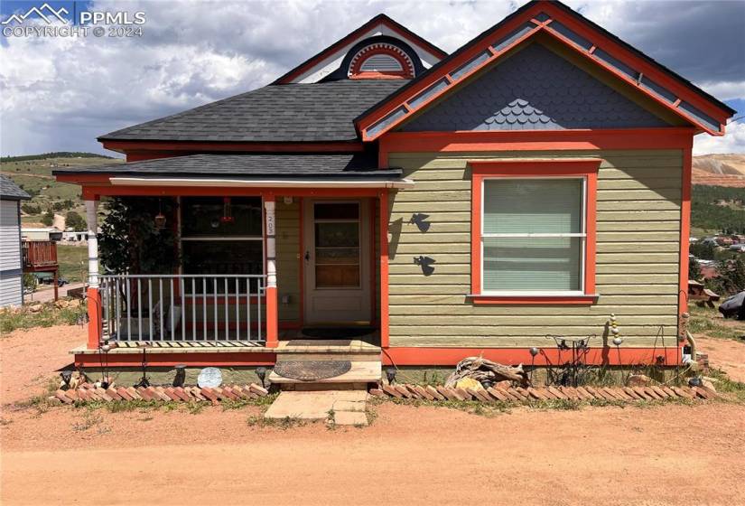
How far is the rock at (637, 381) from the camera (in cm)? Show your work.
Edges: (626, 380), (651, 380)
Actual size: about 32.5 cm
Size in pixels = 651 - 626 = 25 px
Focal length: about 510 px
Depth = focal length * actual size / size in pixels = 510 * 32.5 / 25 = 663.0 cm
